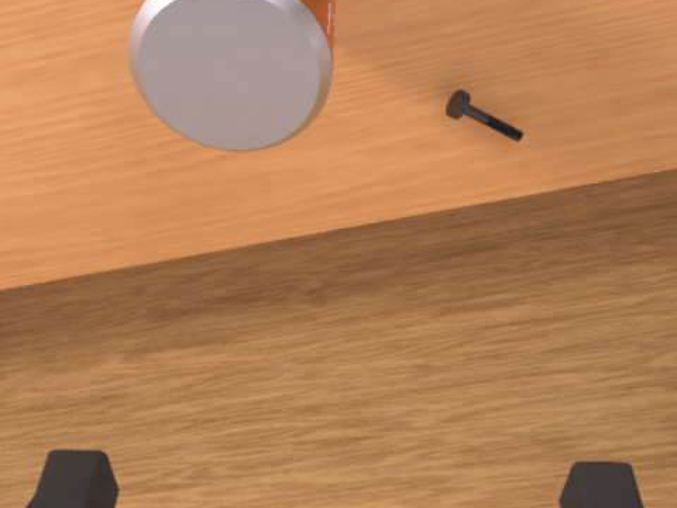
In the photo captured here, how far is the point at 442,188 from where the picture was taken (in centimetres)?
44.1

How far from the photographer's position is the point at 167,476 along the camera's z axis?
0.664 meters

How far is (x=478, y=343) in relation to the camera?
0.681 m

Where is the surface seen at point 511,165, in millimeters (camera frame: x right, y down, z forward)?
(93, -48, 429)

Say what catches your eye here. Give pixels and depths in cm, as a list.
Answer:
- bolt [463,107]: 38.9 cm
- can [237,37]: 24.6 cm

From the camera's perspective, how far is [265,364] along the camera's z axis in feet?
2.380

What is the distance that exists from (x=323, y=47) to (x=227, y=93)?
35mm

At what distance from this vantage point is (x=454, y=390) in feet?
2.142

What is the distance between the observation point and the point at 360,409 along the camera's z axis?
0.663 meters

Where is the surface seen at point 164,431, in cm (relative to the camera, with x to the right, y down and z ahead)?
(-15.5, 15.7, 69.9)

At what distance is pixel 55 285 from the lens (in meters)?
0.889

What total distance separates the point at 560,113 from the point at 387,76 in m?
0.092

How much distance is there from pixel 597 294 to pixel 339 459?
0.265 metres

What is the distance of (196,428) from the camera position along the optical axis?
2.272 feet
